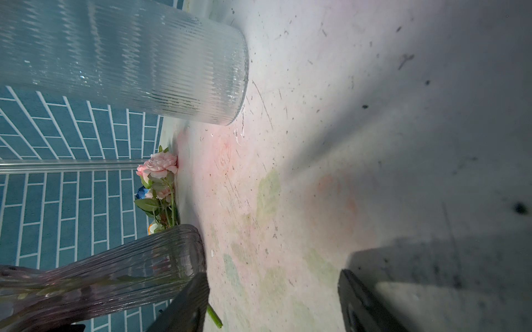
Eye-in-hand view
gap fingertips the vase at [137, 274] = 26.6 cm
the pink rose at [161, 163] offset from the jaw tips along pointing direction = 31.7 cm
the pink rose at [161, 163] sideways distance from gripper = 24.1 cm left
